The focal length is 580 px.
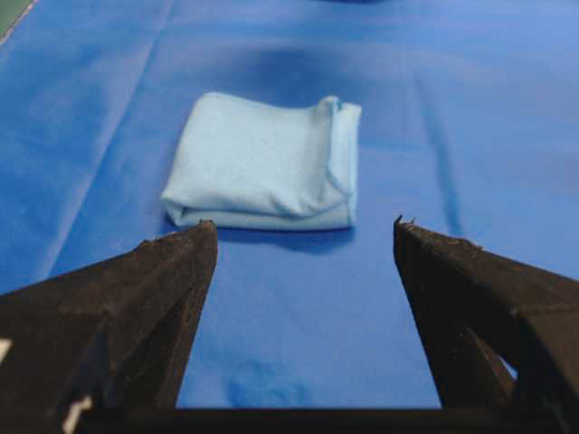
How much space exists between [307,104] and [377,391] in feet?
0.944

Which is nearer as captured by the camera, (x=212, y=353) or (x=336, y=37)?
(x=212, y=353)

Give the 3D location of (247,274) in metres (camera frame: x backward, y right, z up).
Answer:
(-0.393, -0.022, -0.042)

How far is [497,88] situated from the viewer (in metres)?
0.559

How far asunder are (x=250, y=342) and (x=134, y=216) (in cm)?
13.9

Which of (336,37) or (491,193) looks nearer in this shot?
(491,193)

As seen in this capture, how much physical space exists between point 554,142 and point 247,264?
0.298m

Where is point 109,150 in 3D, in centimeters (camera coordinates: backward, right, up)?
(-48.3, -14.3, 5.3)

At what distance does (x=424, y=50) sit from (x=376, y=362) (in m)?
0.382

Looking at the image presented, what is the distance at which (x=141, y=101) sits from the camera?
0.534 metres

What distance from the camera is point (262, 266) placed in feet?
1.306

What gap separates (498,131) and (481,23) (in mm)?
203

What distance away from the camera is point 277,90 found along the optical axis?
1.806 ft

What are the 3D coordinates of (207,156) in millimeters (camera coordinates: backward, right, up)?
(-447, -56, 44)

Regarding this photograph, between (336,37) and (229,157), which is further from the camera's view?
(336,37)

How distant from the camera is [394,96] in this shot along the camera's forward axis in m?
0.547

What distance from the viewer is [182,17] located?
0.648 m

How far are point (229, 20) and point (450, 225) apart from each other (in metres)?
0.363

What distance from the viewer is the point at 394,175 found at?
466 mm

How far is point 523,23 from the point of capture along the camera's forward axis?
2.141 feet

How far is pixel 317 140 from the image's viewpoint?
0.477 m
